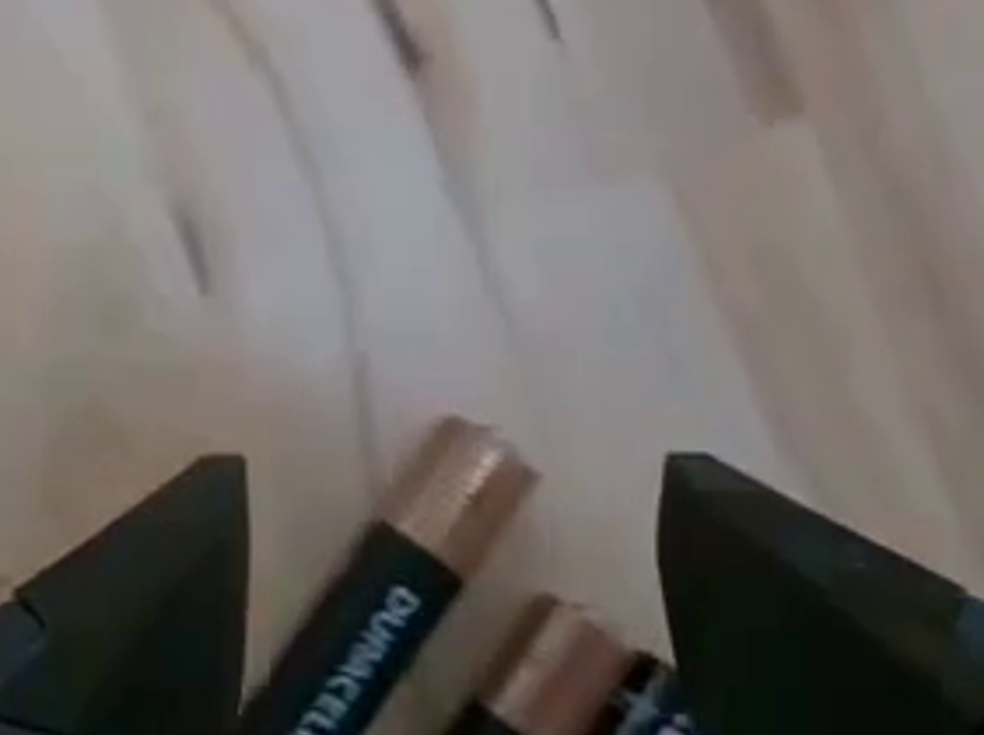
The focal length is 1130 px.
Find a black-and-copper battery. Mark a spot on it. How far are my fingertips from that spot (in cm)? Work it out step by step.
Where the fingertips would meet: pixel (452, 507), depth ≈ 10.9 cm
Black-and-copper battery: pixel (460, 484), depth ≈ 13.9 cm
Forward = object depth - fingertip depth = 13.9 - 10.9 = 3.0 cm
Right of the fingertips ≈ 0.4 cm
Down from the fingertips ≈ 0.2 cm
Distance = sqrt(forward^2 + right^2 + down^2) = sqrt(3.0^2 + 0.4^2 + 0.2^2) = 3.0 cm
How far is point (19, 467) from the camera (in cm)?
14.0
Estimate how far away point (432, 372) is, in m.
0.15
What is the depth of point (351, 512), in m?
0.14
